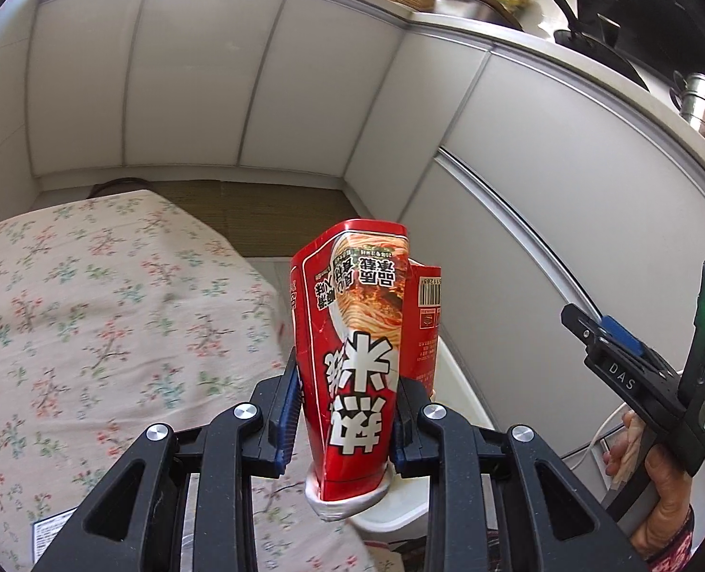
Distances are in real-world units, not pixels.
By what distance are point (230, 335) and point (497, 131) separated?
24.52 inches

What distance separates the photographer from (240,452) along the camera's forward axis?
2.38 inches

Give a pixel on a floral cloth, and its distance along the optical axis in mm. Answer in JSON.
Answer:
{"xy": [93, 334], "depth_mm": 217}

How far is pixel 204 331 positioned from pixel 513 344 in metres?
0.540

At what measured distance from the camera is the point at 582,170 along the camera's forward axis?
0.367 m

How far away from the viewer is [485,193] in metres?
0.563

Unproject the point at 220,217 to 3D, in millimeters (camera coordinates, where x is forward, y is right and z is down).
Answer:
(807, -397, -207)

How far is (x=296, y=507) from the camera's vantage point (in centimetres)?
19.8

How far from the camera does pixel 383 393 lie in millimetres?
74

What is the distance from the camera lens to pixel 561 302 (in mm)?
430

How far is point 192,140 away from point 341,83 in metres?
0.506

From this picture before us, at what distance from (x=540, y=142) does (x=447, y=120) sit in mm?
266

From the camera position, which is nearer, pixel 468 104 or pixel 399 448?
pixel 399 448

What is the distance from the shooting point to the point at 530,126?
44.1cm

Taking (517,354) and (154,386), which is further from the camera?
(517,354)

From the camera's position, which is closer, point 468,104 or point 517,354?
point 517,354

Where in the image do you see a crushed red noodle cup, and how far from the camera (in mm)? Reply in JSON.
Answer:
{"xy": [366, 349], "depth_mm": 74}

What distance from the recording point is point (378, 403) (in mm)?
73

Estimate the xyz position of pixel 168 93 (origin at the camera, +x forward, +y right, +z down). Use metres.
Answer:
(0.584, -0.519, -0.554)
